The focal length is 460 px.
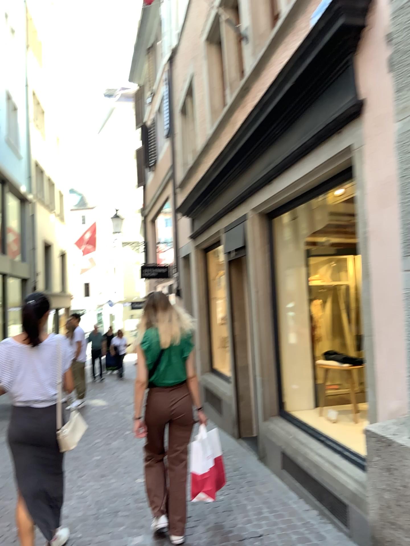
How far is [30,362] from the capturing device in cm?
275

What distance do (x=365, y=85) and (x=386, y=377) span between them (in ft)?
5.27

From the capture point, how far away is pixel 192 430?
313cm

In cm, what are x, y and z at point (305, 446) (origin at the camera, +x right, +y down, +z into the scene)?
(79, 138, 361)

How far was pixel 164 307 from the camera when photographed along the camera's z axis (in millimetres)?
3168

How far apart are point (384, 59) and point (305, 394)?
3.15 meters

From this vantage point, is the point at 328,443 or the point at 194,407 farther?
the point at 328,443

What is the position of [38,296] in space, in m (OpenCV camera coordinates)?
(-1.02, 0.15, 2.79)

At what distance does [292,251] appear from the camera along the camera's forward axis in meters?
4.60

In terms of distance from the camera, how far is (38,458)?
282cm

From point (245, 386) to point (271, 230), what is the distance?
1.67 meters

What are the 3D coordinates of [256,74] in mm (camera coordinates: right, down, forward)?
(484, -1893, 4391)

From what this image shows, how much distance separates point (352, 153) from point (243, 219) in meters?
2.06

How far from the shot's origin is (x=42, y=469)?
9.35ft

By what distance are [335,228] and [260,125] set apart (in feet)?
4.67

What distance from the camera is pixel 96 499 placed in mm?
3836

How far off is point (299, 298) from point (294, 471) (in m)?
1.60

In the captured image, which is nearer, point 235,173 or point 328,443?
point 328,443

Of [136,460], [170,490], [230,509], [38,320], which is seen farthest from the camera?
[136,460]

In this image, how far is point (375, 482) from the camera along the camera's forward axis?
226 centimetres

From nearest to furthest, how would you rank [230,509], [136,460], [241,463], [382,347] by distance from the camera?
[382,347] < [230,509] < [241,463] < [136,460]

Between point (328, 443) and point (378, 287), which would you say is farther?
point (328, 443)

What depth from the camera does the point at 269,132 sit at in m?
3.93
